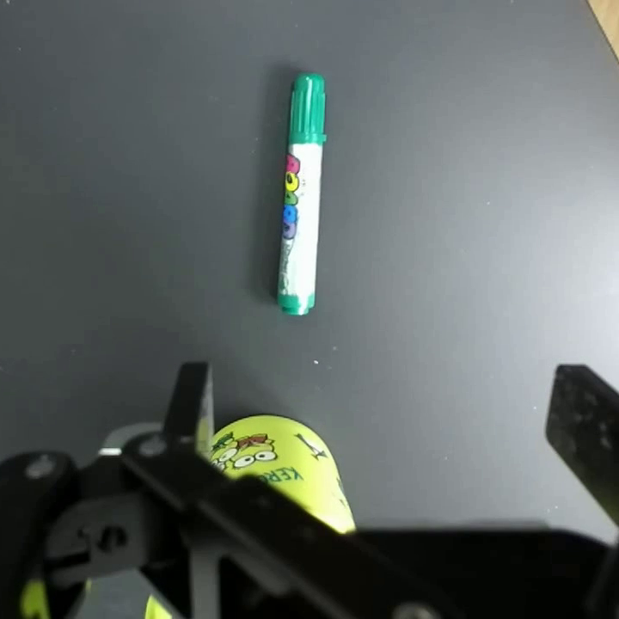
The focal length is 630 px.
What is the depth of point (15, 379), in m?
0.350
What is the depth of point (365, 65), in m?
0.314
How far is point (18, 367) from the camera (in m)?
0.349
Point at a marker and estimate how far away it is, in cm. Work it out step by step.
Location: (307, 100)
Opposite edges: (294, 315), (310, 74)
Size in pixels = √((310 − 294)² + (315 − 74)²) = 242 px
Physical size ≈ 11.9 cm
Distance = focal length × physical size ÷ size in pixels = 630 × 11.9 ÷ 242 = 31.0 cm
